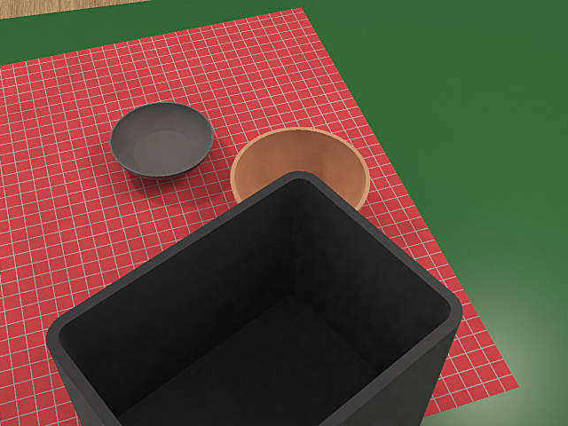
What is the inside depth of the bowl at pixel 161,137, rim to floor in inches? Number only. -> 0.8
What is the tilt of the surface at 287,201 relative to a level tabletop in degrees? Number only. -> 90
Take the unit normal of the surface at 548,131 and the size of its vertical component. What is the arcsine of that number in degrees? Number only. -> 90
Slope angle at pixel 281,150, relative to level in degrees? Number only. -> 68
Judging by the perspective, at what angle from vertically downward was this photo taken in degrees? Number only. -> 39
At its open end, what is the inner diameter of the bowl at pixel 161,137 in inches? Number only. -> 3.7
